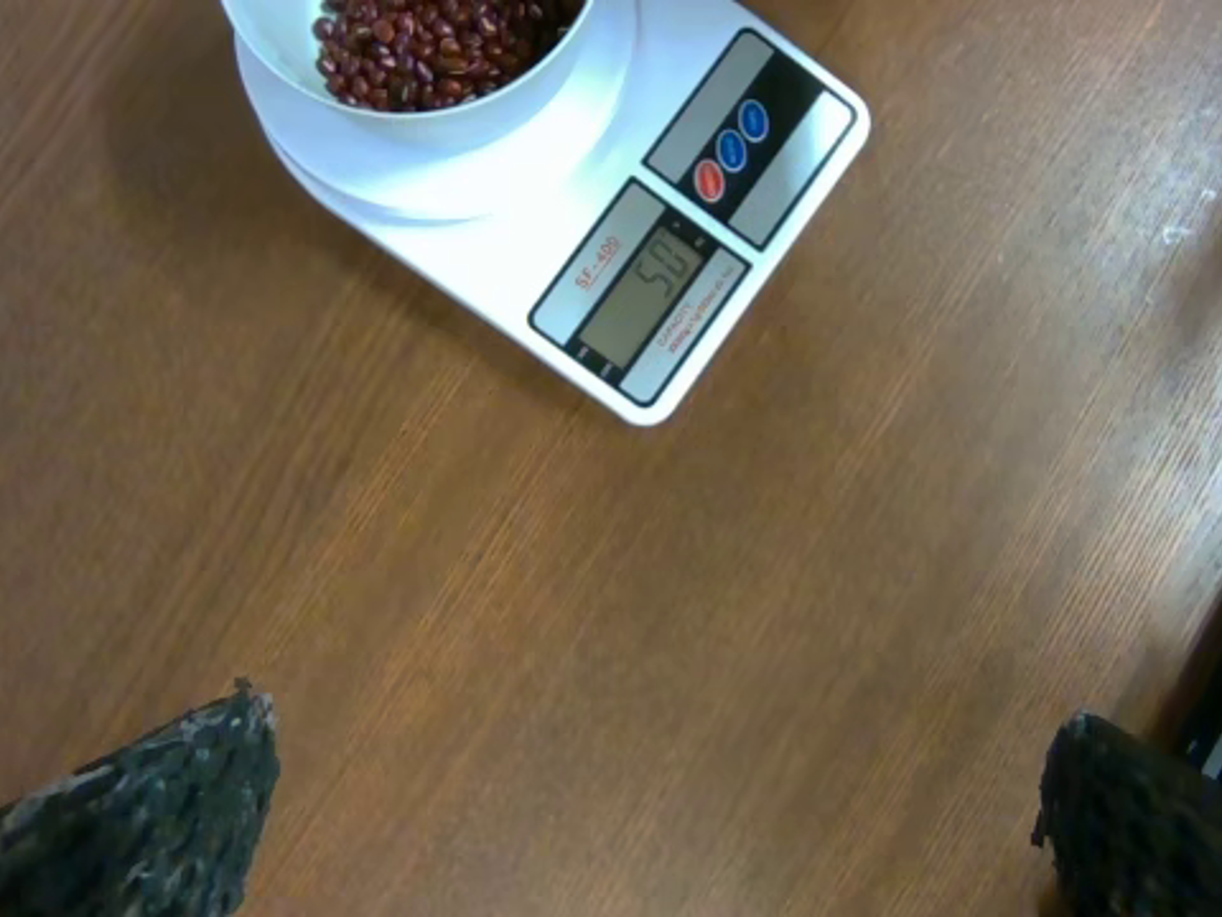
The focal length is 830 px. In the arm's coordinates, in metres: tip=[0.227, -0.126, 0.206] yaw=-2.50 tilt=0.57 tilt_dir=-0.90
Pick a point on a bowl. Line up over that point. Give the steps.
Bowl: at (273, 42)
Going straight down, the gripper lands at: (681, 618)
Offset right in the image ~ -0.128 m
Offset up in the image ~ 0.182 m
Image right, in the arm's axes = (cos(yaw), sin(yaw)) = (cos(-2.50), sin(-2.50)) = (-0.801, -0.598)
Image up, in the arm's axes = (-sin(yaw), cos(yaw)) = (0.598, -0.801)
Move = offset right * image right + offset up * image up = -0.128 * (-0.801, -0.598) + 0.182 * (0.598, -0.801) = (0.211, -0.069) m
New position = tip + move = (0.227, -0.126) + (0.211, -0.069) = (0.438, -0.195) m
Length of the move = sqrt(0.211**2 + (-0.069)**2) = 0.222 m
Lined up already (within 0.02 m)? 0.222 >= 0.02, so no
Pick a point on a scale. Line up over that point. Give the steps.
Scale: at (607, 227)
Going straight down, the gripper lands at: (681, 618)
Offset right in the image ~ -0.027 m
Offset up in the image ~ 0.143 m
Image right, in the arm's axes = (cos(yaw), sin(yaw)) = (cos(-2.50), sin(-2.50)) = (-0.801, -0.598)
Image up, in the arm's axes = (-sin(yaw), cos(yaw)) = (0.598, -0.801)
Move = offset right * image right + offset up * image up = -0.027 * (-0.801, -0.598) + 0.143 * (0.598, -0.801) = (0.107, -0.098) m
New position = tip + move = (0.227, -0.126) + (0.107, -0.098) = (0.334, -0.224) m
Length of the move = sqrt(0.107**2 + (-0.098)**2) = 0.145 m
Lined up already (within 0.02 m)? 0.145 >= 0.02, so no
